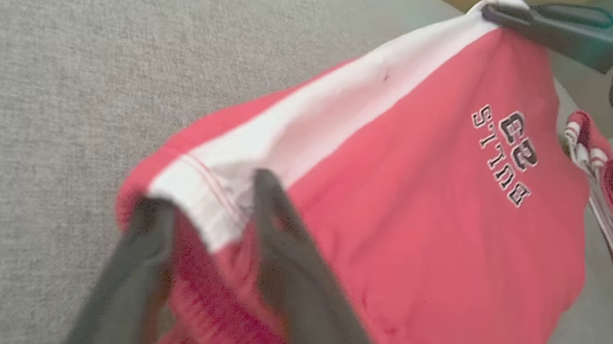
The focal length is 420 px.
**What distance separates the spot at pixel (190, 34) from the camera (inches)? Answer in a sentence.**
The picture puts the spot at pixel (190, 34) at a depth of 6.6in.

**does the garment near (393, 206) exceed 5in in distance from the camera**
yes

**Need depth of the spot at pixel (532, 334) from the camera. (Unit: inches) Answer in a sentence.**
The distance from the camera to the spot at pixel (532, 334) is 8.8in.

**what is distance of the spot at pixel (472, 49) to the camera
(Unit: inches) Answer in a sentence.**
The spot at pixel (472, 49) has a depth from the camera of 10.6in.

